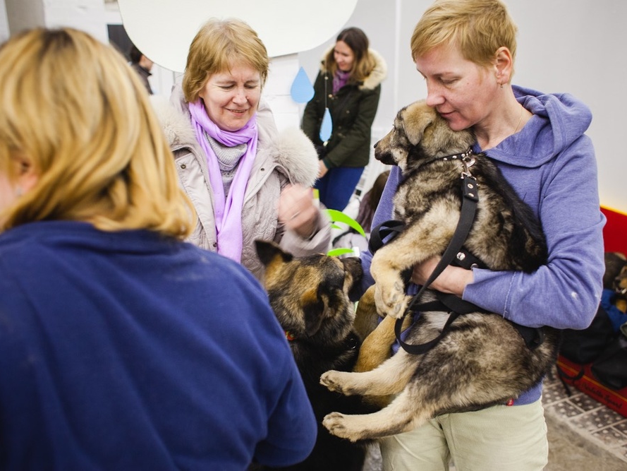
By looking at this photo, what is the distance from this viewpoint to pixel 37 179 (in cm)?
89

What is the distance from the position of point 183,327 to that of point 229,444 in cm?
30

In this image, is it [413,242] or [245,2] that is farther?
[245,2]

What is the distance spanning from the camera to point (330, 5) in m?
3.92

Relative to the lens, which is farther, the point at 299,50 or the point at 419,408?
the point at 299,50

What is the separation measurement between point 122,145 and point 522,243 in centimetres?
150

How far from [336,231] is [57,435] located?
370cm

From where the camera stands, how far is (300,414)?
1.27 metres

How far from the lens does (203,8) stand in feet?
11.7

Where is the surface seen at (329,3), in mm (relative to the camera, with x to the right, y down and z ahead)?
(128, -1833, 3910)

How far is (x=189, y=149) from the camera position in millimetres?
2233

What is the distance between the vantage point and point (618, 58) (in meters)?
5.08

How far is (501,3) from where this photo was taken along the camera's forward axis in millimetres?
1788

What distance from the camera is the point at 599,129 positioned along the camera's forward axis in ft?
17.8

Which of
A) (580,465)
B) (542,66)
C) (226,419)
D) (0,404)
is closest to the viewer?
(0,404)

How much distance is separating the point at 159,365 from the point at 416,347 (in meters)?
1.28

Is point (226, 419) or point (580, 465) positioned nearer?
point (226, 419)

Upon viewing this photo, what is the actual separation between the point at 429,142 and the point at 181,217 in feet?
4.83

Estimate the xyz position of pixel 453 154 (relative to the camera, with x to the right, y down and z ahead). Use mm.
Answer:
(597, -345, 2113)

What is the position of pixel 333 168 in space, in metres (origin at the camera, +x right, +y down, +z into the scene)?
(0.27, -0.88, 6.48)

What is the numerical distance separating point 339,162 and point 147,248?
17.8 ft

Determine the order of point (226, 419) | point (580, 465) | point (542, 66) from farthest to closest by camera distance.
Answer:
1. point (542, 66)
2. point (580, 465)
3. point (226, 419)

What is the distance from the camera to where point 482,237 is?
1970 mm
